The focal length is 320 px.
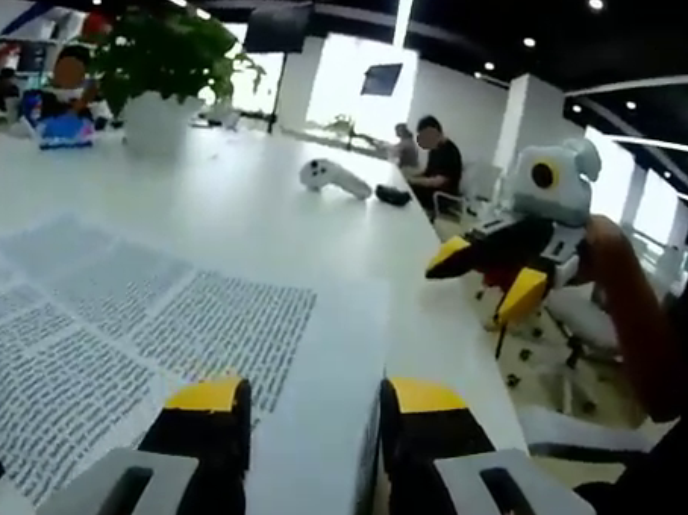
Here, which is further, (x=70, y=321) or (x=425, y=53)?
(x=425, y=53)

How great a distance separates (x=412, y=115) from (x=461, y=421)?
5558 millimetres

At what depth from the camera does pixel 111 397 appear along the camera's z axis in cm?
8.7

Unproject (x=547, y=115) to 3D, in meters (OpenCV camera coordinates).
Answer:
(3.336, -2.195, 4.015)

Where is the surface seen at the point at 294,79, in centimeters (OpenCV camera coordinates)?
(-74.5, -290.4, 462.1)

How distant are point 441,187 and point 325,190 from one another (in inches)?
89.67

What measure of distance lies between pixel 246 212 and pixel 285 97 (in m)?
5.10

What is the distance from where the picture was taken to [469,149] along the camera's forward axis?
5.04 metres

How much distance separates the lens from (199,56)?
44.5 centimetres

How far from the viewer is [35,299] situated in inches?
4.19

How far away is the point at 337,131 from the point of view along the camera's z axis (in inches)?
158.82

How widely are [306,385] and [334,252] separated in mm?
195

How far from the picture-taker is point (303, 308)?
18.4cm

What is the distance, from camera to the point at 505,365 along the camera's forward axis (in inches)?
59.66

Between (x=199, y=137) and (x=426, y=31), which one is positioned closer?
(x=199, y=137)

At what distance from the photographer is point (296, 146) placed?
4.231 ft

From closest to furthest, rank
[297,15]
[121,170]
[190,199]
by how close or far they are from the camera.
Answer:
1. [190,199]
2. [121,170]
3. [297,15]

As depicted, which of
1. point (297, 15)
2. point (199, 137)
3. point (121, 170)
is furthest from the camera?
point (297, 15)

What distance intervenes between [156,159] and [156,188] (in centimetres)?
21.1

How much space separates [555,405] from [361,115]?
15.413 ft

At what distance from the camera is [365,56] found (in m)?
4.56

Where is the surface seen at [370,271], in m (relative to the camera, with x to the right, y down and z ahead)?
(0.024, 0.013, 0.294)
